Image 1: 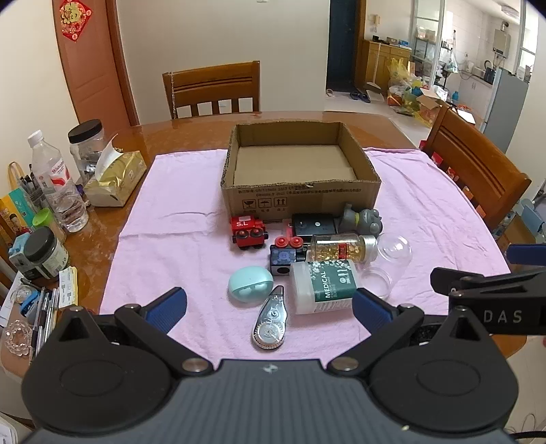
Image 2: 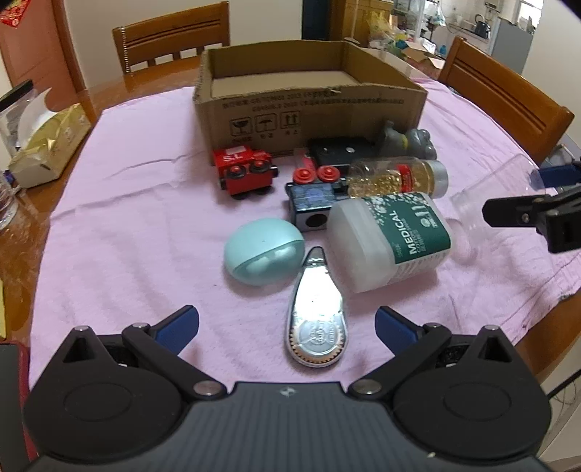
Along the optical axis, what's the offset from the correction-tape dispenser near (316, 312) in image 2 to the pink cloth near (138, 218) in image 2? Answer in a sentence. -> The pink cloth near (138, 218) in image 2 is more remote from the camera than the correction-tape dispenser near (316, 312) in image 2 by 0.051 m.
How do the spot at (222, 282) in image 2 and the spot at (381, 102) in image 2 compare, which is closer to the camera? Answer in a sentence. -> Of the spot at (222, 282) in image 2 and the spot at (381, 102) in image 2, the shallower in depth is the spot at (222, 282) in image 2.
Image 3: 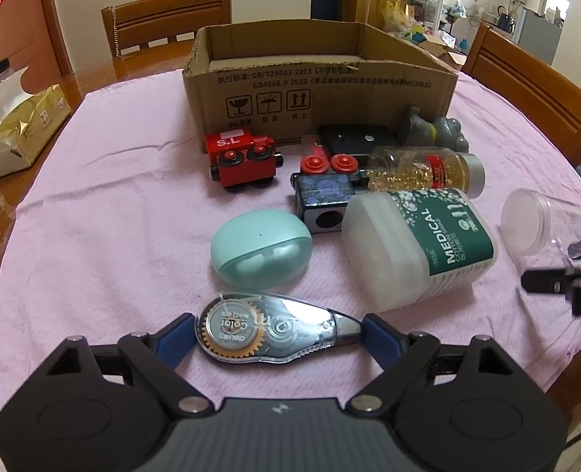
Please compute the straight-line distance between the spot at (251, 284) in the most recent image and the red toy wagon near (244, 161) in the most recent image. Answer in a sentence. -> The real-world distance between the spot at (251, 284) in the most recent image and the red toy wagon near (244, 161) in the most recent image is approximately 0.090 m.
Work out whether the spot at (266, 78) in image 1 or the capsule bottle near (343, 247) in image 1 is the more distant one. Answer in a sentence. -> In terms of distance to the camera, between the spot at (266, 78) in image 1 and the capsule bottle near (343, 247) in image 1 the larger belongs to the spot at (266, 78) in image 1.
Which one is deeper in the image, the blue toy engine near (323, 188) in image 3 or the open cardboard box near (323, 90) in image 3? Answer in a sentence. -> Seen from the camera, of the open cardboard box near (323, 90) in image 3 and the blue toy engine near (323, 188) in image 3 the further one is the open cardboard box.
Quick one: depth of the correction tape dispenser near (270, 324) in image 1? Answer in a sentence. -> Seen from the camera, the correction tape dispenser near (270, 324) in image 1 lies at a depth of 0.294 m.
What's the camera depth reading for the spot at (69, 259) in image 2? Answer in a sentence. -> The depth of the spot at (69, 259) in image 2 is 0.196 m.
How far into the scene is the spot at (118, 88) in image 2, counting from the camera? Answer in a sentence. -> The depth of the spot at (118, 88) in image 2 is 0.445 m.
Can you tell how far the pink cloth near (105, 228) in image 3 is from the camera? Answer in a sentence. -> The scene depth at the pink cloth near (105, 228) in image 3 is 0.187 m.
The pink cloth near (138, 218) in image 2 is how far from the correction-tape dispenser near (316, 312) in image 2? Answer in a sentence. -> The distance separating the correction-tape dispenser near (316, 312) in image 2 and the pink cloth near (138, 218) in image 2 is roughly 0.180 m.
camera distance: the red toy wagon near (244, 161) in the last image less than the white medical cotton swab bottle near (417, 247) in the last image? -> No.
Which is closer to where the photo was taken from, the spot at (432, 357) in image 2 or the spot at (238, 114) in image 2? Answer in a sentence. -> Out of the spot at (432, 357) in image 2 and the spot at (238, 114) in image 2, closest to the camera is the spot at (432, 357) in image 2.
